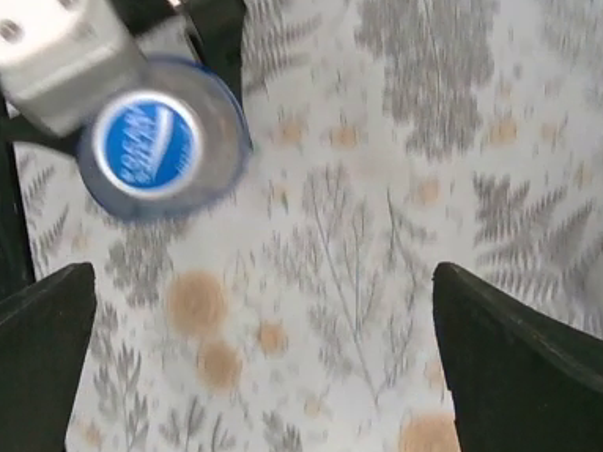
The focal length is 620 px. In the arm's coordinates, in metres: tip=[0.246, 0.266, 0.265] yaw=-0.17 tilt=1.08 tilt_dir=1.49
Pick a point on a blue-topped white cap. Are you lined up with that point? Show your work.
Blue-topped white cap: pixel (147, 136)
Spot straight below the gripper: (336, 308)
Gap right in the picture: about -0.032 m
Gap up in the picture: about 0.038 m
Picture right, in the arm's axes = (cos(yaw), sin(yaw)) = (cos(-0.17), sin(-0.17)) = (0.986, -0.169)
Picture up, in the arm's axes = (-sin(yaw), cos(yaw)) = (0.169, 0.986)
Move = gap right * picture right + gap up * picture up = -0.032 * (0.986, -0.169) + 0.038 * (0.169, 0.986) = (-0.025, 0.043) m
New position = tip + move = (0.246, 0.266) + (-0.025, 0.043) = (0.221, 0.309) m
Length of the move = sqrt((-0.025)^2 + 0.043^2) = 0.050 m
Lined up (within 0.02 m)? 0.050 >= 0.02, so no
